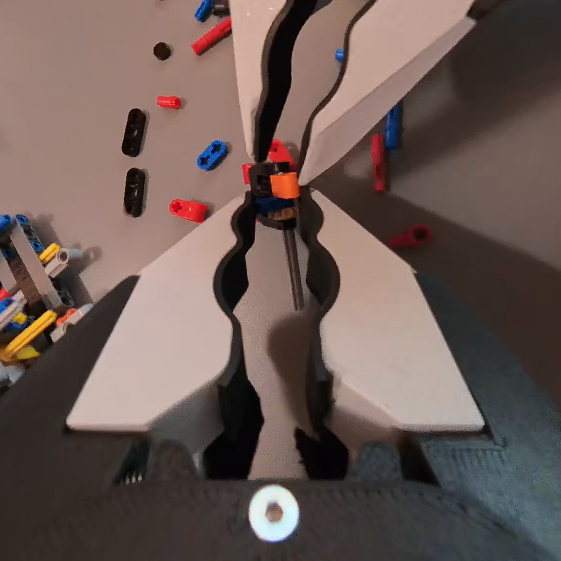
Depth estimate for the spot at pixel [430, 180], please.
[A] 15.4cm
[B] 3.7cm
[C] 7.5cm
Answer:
A
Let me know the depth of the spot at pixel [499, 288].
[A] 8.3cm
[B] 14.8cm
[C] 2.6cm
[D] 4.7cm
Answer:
B
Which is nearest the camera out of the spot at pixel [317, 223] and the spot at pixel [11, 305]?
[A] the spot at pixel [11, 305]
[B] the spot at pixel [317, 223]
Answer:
B
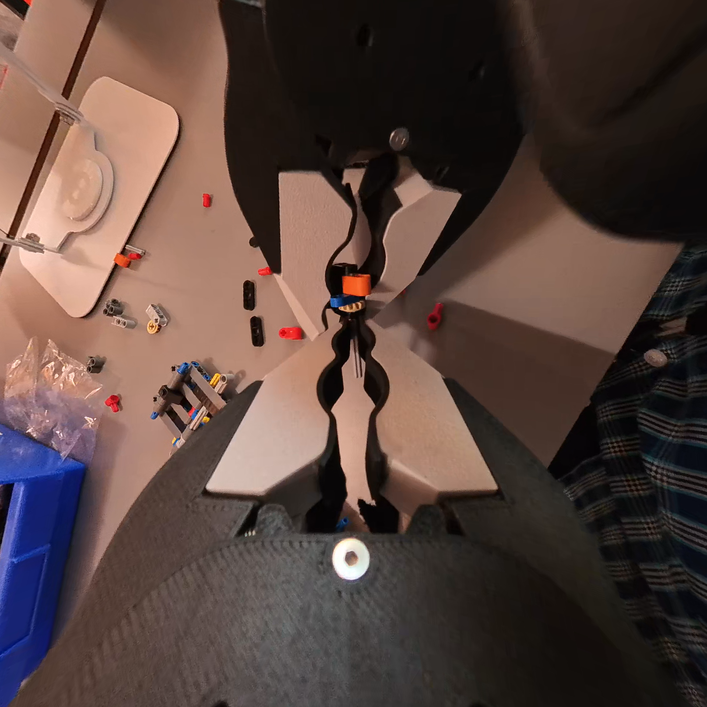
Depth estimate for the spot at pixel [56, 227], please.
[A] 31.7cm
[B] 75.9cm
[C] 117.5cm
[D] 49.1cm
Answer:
A
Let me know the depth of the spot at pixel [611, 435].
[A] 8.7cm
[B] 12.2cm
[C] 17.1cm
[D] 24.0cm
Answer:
C
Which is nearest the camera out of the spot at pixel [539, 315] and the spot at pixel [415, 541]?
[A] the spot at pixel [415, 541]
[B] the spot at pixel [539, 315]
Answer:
A
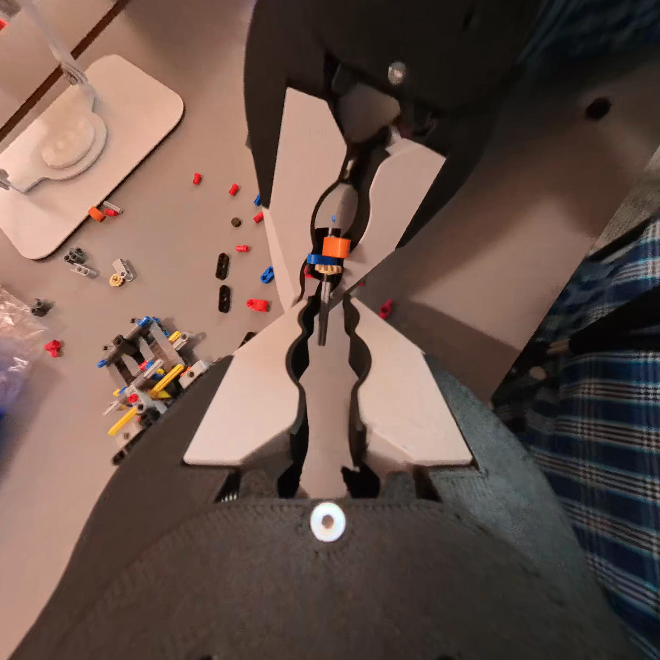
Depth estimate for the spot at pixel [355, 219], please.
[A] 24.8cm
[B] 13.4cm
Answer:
B
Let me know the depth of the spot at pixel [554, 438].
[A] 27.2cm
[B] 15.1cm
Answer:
B
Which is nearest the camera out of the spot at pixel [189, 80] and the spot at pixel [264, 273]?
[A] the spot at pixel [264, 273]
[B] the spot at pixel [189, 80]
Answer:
A
